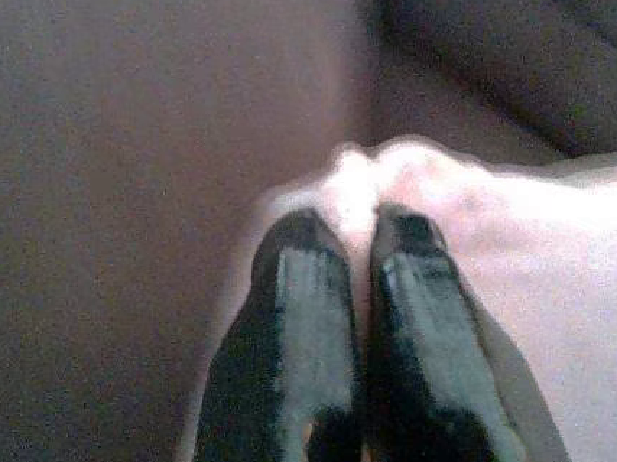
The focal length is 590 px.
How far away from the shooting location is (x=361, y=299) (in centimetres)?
7.9

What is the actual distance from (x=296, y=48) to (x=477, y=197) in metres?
0.23

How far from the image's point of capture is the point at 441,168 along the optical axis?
0.12m

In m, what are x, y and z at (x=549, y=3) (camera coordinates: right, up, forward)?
(0.241, 0.228, 0.569)

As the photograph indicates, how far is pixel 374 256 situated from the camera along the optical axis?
0.260 ft

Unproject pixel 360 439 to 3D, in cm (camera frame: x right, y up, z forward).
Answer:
(0.5, -2.1, 6.2)

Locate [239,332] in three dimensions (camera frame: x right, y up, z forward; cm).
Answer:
(-0.8, -1.1, 6.6)

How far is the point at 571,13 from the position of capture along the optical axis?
57.9cm

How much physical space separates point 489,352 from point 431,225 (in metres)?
0.03

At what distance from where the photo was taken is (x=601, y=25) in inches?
23.30

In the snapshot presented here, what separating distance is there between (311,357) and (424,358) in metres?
0.01

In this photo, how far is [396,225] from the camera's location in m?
0.08

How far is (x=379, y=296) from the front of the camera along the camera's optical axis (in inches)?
2.81

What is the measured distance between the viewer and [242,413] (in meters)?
0.06

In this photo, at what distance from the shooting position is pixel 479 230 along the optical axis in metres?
0.11
